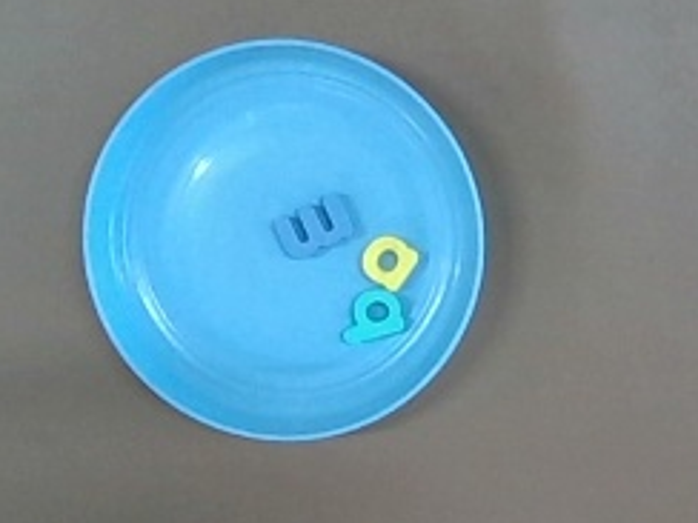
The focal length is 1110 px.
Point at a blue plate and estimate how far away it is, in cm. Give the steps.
Position in the image: (244, 184)
Endpoints: (84, 240), (482, 240)
Apparent size = 482 - 84 = 398 px
Actual size ≈ 19.7 cm
Depth = focal length * actual size / apparent size = 1110 * 19.7 / 398 = 54.9 cm
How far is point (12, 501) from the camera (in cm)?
58.9
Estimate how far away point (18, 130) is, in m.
0.567
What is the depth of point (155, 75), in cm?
56.3
